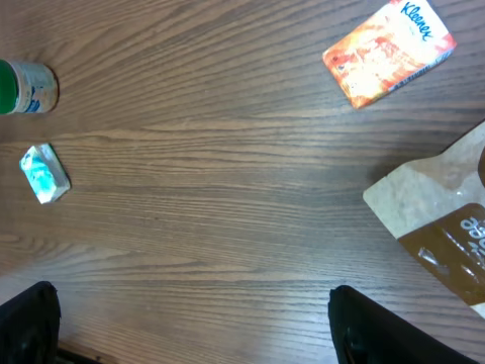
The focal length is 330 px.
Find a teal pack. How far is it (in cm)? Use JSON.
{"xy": [44, 172], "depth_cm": 45.2}
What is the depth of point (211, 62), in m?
0.333
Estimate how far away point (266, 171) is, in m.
0.329
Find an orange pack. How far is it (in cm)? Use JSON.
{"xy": [389, 53], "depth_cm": 23.6}
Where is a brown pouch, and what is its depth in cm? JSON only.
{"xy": [468, 222], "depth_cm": 21.5}
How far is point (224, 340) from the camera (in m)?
0.397
